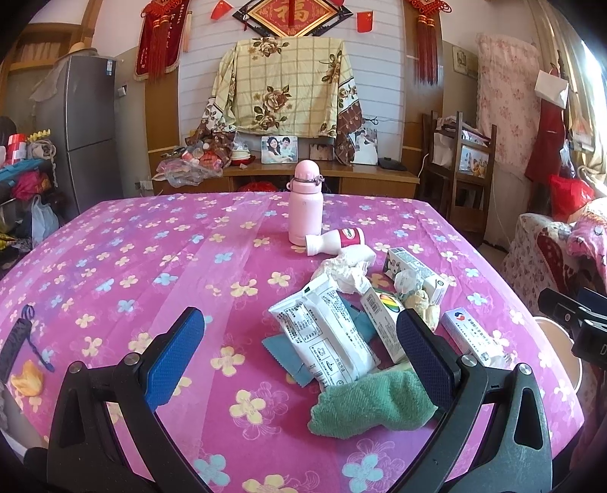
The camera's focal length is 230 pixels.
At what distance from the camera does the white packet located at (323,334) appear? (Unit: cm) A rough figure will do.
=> 23
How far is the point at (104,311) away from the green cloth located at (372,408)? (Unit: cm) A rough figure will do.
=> 41
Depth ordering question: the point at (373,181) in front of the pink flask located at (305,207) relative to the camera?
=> No
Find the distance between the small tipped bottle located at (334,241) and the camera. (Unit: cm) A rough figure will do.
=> 42
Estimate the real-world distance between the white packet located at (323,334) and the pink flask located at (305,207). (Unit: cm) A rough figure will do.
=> 26
